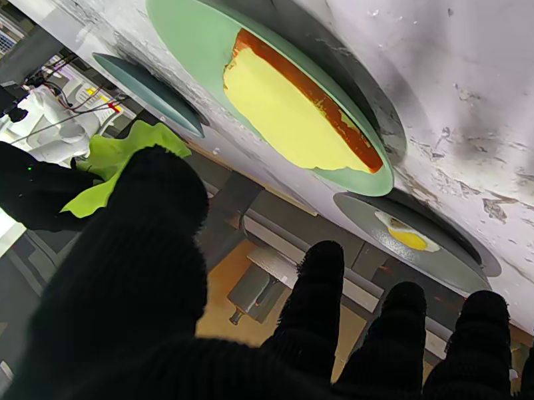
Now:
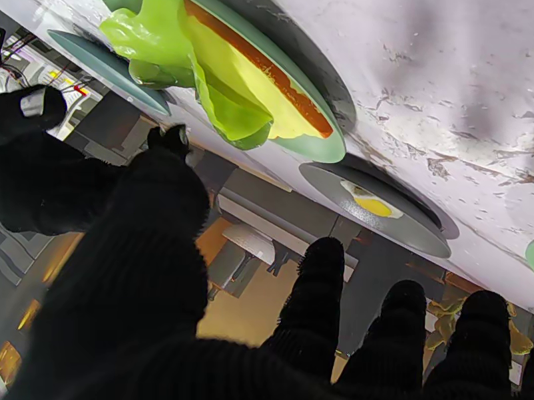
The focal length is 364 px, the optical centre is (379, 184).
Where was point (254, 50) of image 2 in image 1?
[309, 83]
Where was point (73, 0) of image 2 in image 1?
[121, 26]
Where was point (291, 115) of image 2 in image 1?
[338, 148]
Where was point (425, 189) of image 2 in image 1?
[470, 226]
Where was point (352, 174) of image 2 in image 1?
[391, 207]
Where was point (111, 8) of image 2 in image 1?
[163, 37]
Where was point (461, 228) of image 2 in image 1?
[504, 267]
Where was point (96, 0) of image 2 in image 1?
[145, 28]
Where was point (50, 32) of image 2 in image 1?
[94, 54]
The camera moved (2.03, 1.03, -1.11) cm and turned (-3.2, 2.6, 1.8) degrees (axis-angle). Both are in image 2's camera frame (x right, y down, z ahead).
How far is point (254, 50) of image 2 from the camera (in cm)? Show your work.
Same point in image 1: (309, 83)
Lens distortion: small
Without the rotation = (309, 83) rotated by (3.2, -2.6, -1.8) degrees = (287, 62)
Parallax in x = 287 - 254 = 33 px
Pixels from centre = 287 - 379 = -92 px
Depth = (focal length * move right - pixels from centre * move ahead) / parallax = (364 * 2.03 - (-92) * (-1.11)) / 33 = (738.92 - 102.12) / 33 = 636.8 / 33 = 19.3 cm
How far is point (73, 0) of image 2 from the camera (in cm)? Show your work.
Same point in image 1: (121, 26)
Lens distortion: small
Without the rotation = (121, 26) rotated by (3.2, -2.6, -1.8) degrees = (82, 4)
Parallax in x = 82 - 73 = 9 px, too small to triangulate
Estimated depth: about 35.5 cm
